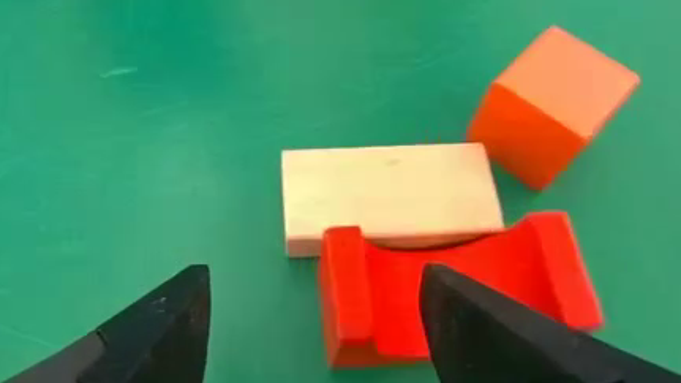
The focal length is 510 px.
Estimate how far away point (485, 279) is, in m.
0.128
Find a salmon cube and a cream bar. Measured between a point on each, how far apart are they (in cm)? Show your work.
Salmon cube: pixel (549, 106), depth ≈ 13.7 cm
Cream bar: pixel (391, 197), depth ≈ 14.2 cm
Difference in the image plane ≈ 4.8 cm
Depth difference = 14.2 - 13.7 = 0.5 cm
Distance = sqrt(difference in the image plane^2 + depth difference^2) = sqrt(4.8^2 + 0.5^2) = 4.8 cm
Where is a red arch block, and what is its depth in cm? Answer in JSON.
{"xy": [397, 307], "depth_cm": 13.1}
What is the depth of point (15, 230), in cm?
15.8
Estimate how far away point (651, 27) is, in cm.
18.8
